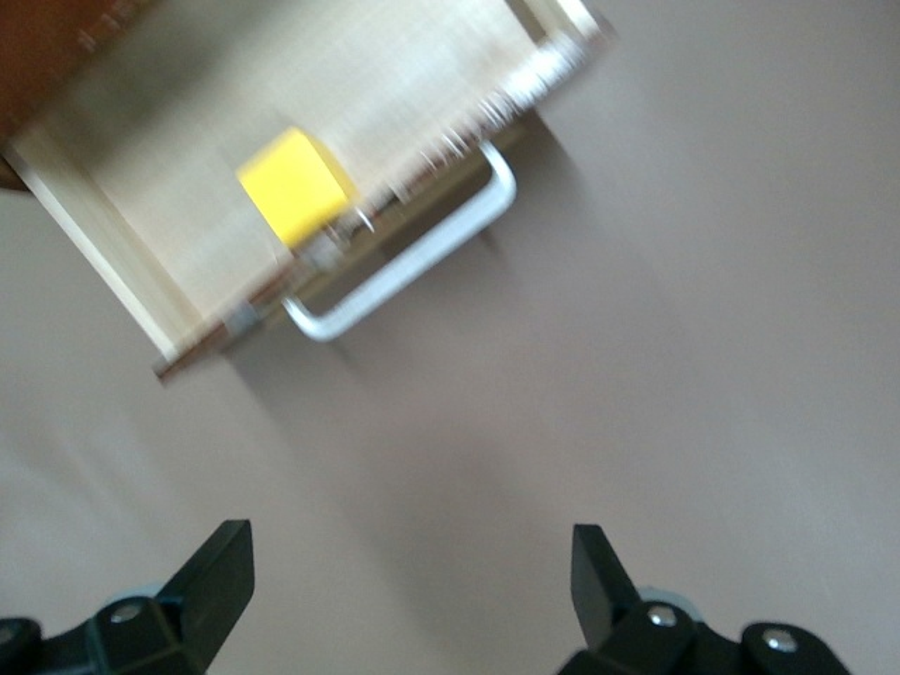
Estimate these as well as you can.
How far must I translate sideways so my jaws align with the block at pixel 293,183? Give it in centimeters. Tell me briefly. 8.1 centimeters left or so.
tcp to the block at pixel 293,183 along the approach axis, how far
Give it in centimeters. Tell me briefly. 17.0 centimeters in the pointing direction.
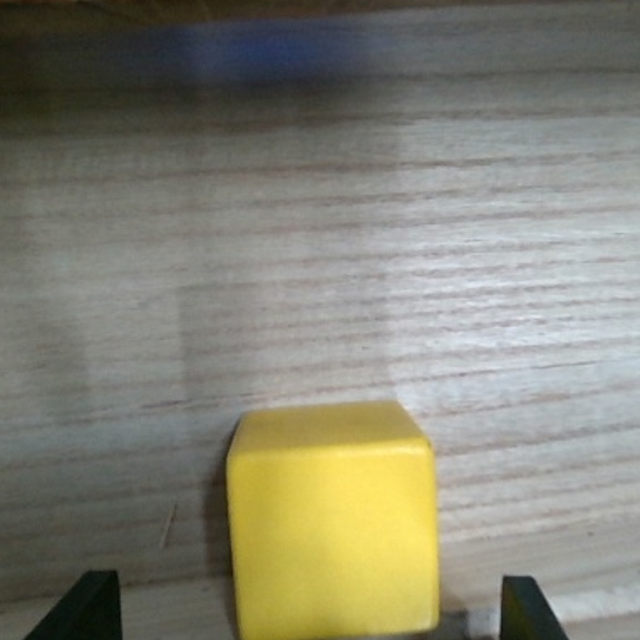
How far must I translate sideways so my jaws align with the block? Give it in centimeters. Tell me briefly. 0.5 centimeters right or so.
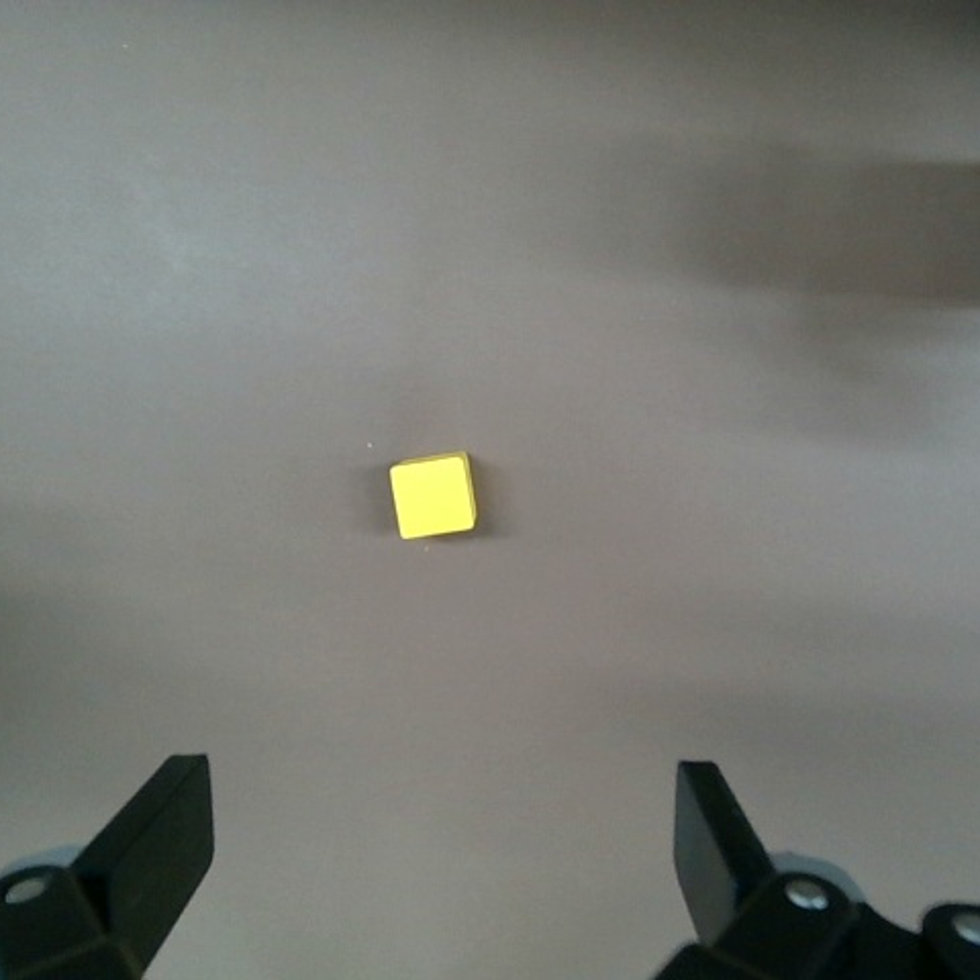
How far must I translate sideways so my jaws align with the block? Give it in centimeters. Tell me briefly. 3.3 centimeters left or so.
